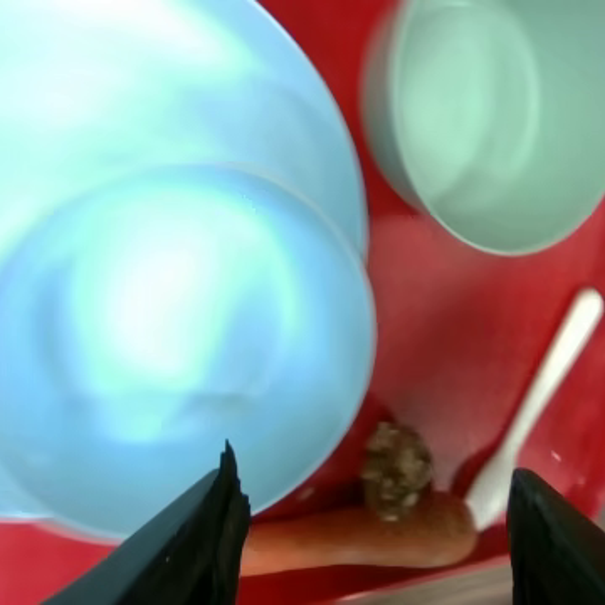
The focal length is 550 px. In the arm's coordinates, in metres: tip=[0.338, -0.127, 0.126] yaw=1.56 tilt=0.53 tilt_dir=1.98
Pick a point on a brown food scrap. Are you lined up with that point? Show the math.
Brown food scrap: at (397, 471)
Going straight down, the gripper lands at: (209, 315)
Offset right in the image ≈ 0.077 m
Offset up in the image ≈ -0.081 m
Image right, in the arm's axes = (cos(yaw), sin(yaw)) = (cos(1.56), sin(1.56)) = (0.011, 1.000)
Image up, in the arm's axes = (-sin(yaw), cos(yaw)) = (-1.000, 0.011)
Move = offset right * image right + offset up * image up = 0.077 * (0.011, 1.000) + (-0.081) * (-1.000, 0.011) = (0.082, 0.076) m
Target = tip + move = (0.338, -0.127) + (0.082, 0.076) = (0.420, -0.051) m
Distance to move = sqrt(0.082^2 + 0.076^2) = 0.112 m
Lined up (within 0.02 m)? 0.112 >= 0.02, so no
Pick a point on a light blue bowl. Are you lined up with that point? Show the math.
Light blue bowl: at (172, 328)
Going straight down, the gripper lands at: (209, 315)
Offset right in the image ≈ -0.014 m
Offset up in the image ≈ -0.003 m
Image right, in the arm's axes = (cos(yaw), sin(yaw)) = (cos(1.56), sin(1.56)) = (0.011, 1.000)
Image up, in the arm's axes = (-sin(yaw), cos(yaw)) = (-1.000, 0.011)
Move = offset right * image right + offset up * image up = -0.014 * (0.011, 1.000) + (-0.003) * (-1.000, 0.011) = (0.003, -0.014) m
Target = tip + move = (0.338, -0.127) + (0.003, -0.014) = (0.341, -0.141) m
Distance to move = sqrt(0.003^2 + (-0.014)^2) = 0.014 m
Lined up (within 0.02 m)? 0.014 < 0.02, so yes
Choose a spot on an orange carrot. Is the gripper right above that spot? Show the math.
Orange carrot: at (345, 536)
Going straight down, the gripper lands at: (209, 315)
Offset right in the image ≈ 0.050 m
Offset up in the image ≈ -0.107 m
Image right, in the arm's axes = (cos(yaw), sin(yaw)) = (cos(1.56), sin(1.56)) = (0.011, 1.000)
Image up, in the arm's axes = (-sin(yaw), cos(yaw)) = (-1.000, 0.011)
Move = offset right * image right + offset up * image up = 0.050 * (0.011, 1.000) + (-0.107) * (-1.000, 0.011) = (0.108, 0.049) m
Target = tip + move = (0.338, -0.127) + (0.108, 0.049) = (0.446, -0.078) m
Distance to move = sqrt(0.108^2 + 0.049^2) = 0.119 m
Lined up (within 0.02 m)? 0.119 >= 0.02, so no
